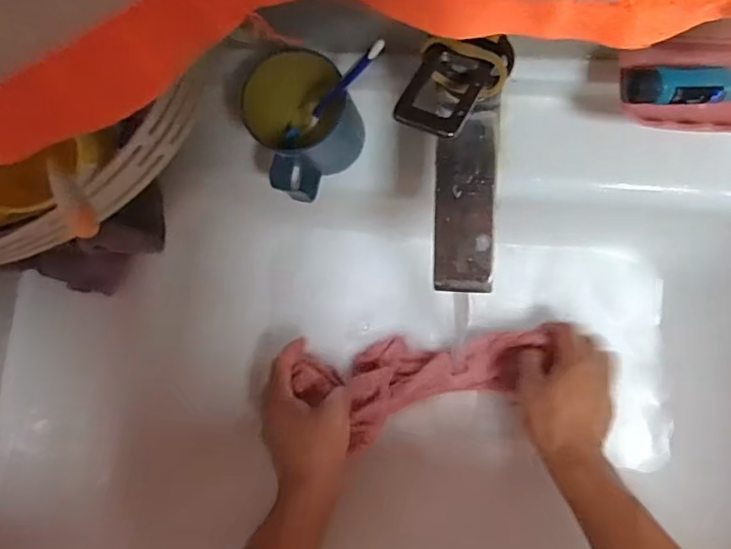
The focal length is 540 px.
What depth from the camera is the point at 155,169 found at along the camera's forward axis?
0.428 m

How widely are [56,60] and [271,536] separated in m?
0.381

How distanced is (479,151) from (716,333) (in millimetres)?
338

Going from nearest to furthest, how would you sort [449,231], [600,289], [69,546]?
[449,231] → [69,546] → [600,289]

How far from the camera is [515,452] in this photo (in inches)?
22.71

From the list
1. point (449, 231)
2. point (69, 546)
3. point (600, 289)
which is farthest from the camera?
point (600, 289)

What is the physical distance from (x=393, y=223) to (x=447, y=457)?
9.98 inches

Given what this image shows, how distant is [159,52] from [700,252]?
53.3 centimetres

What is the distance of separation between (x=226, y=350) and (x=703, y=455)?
48.4 cm

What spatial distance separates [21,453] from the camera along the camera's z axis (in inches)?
20.84

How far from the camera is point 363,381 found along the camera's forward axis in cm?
57.8

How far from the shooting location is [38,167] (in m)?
0.355

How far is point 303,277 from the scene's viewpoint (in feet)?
1.986

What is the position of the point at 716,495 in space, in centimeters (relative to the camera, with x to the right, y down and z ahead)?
(33.2, 20.8, 48.8)

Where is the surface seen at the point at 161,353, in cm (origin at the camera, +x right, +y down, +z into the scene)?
(-18.6, 7.2, 55.0)

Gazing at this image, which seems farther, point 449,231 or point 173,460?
point 173,460

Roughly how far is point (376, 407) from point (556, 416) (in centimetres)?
18.1

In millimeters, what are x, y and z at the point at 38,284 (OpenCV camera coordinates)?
(-286, 6, 532)

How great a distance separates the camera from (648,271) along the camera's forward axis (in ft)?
1.834

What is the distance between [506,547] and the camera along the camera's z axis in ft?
1.816

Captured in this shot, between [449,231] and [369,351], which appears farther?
[369,351]

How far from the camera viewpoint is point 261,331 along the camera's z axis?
1.970 feet

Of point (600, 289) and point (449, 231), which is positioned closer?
point (449, 231)
